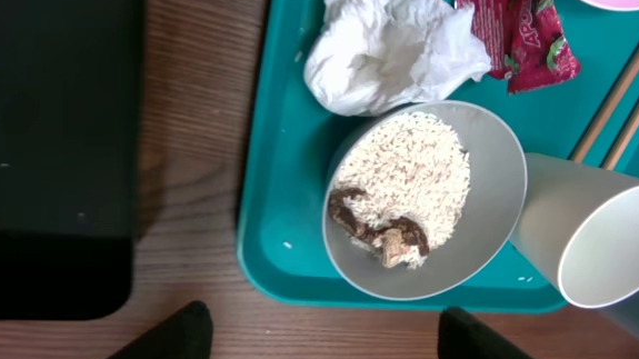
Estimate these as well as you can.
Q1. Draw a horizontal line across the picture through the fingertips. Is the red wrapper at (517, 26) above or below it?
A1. above

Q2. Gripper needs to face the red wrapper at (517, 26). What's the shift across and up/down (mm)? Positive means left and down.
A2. -96, -69

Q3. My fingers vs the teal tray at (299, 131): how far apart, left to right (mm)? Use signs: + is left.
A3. 15

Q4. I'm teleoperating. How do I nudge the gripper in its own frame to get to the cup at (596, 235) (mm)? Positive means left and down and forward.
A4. -170, 50, 120

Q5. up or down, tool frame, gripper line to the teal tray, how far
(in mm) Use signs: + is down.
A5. -11

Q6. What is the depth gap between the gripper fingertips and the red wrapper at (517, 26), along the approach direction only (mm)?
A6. 127

